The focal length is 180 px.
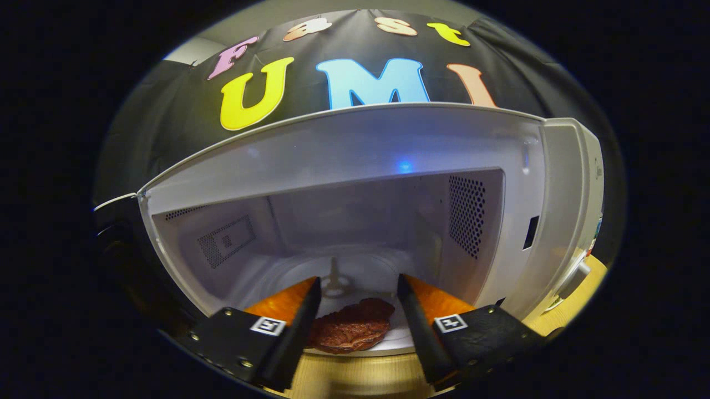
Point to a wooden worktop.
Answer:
(355, 377)

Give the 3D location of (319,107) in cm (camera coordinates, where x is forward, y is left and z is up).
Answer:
(43.3, 11.6, 32.1)

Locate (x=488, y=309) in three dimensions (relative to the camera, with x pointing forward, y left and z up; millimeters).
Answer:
(63, -70, -64)

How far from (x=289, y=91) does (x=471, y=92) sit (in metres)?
0.580

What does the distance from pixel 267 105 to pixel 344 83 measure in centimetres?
24.6

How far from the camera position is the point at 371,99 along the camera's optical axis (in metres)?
0.424

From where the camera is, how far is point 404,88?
41.0cm

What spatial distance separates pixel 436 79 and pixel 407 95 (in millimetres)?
137

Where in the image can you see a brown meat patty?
(350, 331)

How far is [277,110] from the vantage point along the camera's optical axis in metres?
0.431

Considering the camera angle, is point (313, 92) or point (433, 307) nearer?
point (433, 307)

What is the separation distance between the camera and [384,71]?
1.299 ft

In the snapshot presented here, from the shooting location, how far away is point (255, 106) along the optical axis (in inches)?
16.64

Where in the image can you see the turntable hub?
[334, 282]

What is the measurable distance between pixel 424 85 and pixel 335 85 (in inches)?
10.45

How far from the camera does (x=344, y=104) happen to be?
1.409ft

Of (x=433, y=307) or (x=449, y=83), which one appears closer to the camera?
(x=433, y=307)

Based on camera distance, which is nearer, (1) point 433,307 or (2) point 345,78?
(1) point 433,307

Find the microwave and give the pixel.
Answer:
(355, 149)

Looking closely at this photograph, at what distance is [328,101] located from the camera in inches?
16.82

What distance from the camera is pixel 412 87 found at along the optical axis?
408 mm
